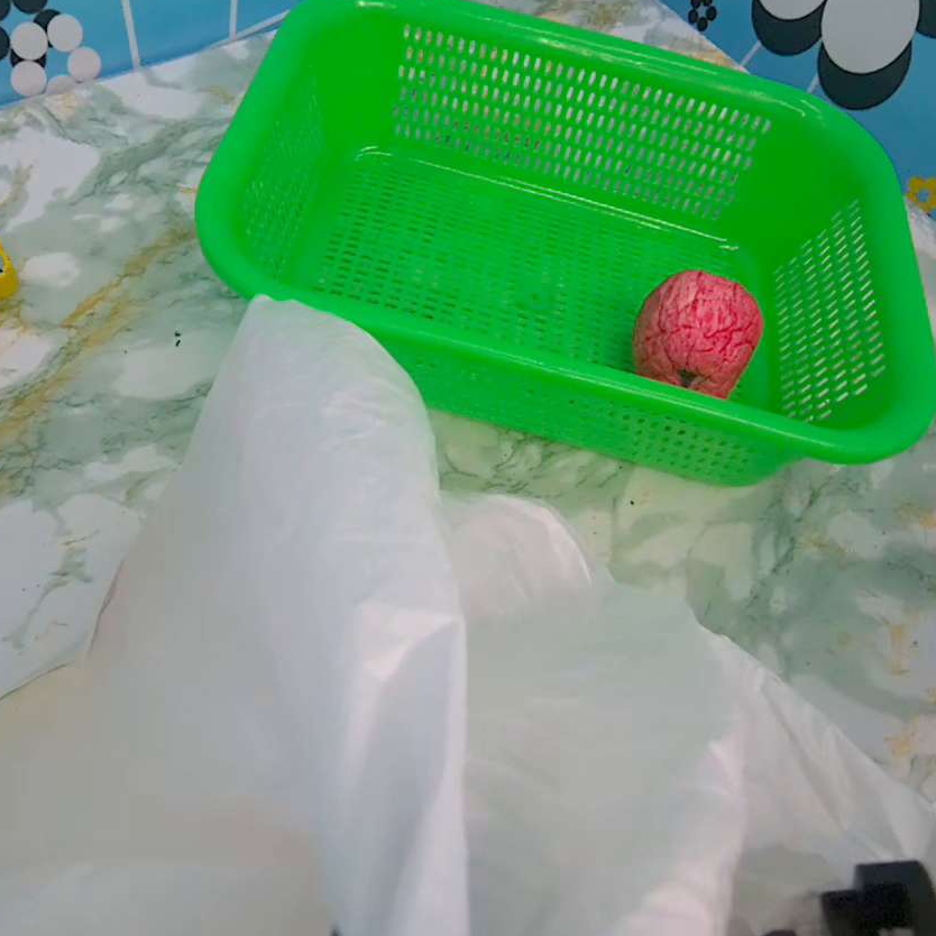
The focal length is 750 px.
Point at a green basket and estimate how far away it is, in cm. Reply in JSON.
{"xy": [475, 173], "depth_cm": 54.4}
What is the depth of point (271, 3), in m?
0.628
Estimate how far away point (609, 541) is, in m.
0.417
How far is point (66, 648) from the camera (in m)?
0.352
